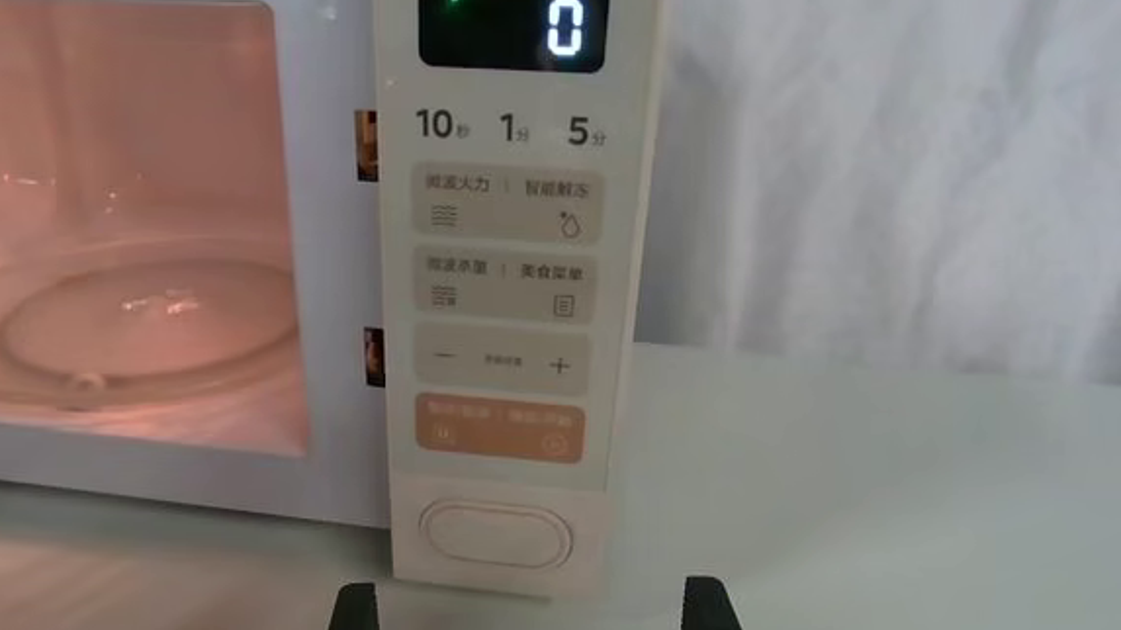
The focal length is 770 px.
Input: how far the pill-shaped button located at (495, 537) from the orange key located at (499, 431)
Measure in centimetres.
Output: I'd say 4.6 centimetres.
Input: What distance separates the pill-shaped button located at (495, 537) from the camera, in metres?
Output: 0.288 metres, roughly.
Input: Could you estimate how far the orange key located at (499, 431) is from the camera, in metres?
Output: Looks like 0.268 metres.
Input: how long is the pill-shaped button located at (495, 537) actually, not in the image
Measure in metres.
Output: Estimated 0.058 metres.
